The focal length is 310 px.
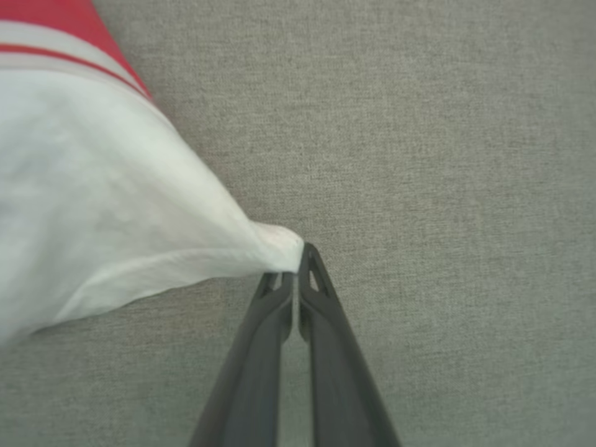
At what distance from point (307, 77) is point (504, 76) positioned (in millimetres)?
101

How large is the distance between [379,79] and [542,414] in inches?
7.12

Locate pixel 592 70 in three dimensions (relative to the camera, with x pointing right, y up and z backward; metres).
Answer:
(0.162, 0.084, -0.165)

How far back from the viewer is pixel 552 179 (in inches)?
6.01

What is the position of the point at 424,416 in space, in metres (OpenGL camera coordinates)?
(0.058, -0.089, -0.141)

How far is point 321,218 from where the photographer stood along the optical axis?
0.442 feet

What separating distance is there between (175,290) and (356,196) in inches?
3.47

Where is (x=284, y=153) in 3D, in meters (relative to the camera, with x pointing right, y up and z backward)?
(-0.006, 0.031, -0.133)

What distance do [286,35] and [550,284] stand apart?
0.17m

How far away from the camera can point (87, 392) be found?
121 millimetres

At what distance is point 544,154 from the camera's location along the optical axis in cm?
15.3

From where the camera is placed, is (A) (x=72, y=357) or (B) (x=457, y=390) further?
(B) (x=457, y=390)

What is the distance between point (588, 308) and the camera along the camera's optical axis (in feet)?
0.50

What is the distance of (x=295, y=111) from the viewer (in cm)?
13.5

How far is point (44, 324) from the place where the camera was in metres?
0.12

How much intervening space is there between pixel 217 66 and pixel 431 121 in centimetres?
10.1

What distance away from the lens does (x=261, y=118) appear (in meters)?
0.13

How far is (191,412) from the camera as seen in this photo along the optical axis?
0.415 ft

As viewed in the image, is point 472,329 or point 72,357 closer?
point 72,357

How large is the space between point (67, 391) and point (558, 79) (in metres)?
0.28

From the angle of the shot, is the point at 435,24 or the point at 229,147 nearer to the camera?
the point at 229,147
